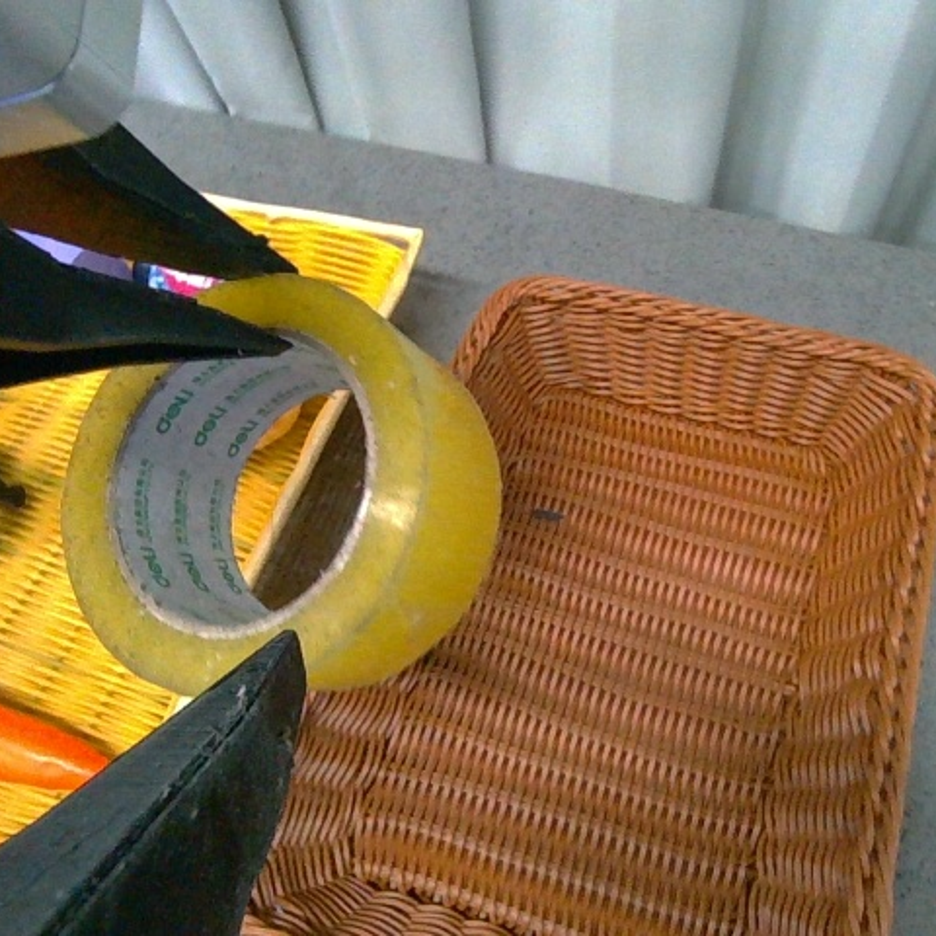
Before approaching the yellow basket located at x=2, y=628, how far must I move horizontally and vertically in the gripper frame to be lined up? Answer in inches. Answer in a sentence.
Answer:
The alignment correction needed for the yellow basket located at x=2, y=628 in gripper coordinates is 11.4 inches to the left and 7.9 inches down.
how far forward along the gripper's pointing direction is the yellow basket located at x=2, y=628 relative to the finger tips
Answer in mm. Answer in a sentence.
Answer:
Projected onto the approach axis, the distance from the fingertips to the yellow basket located at x=2, y=628 comes to 231 millimetres.
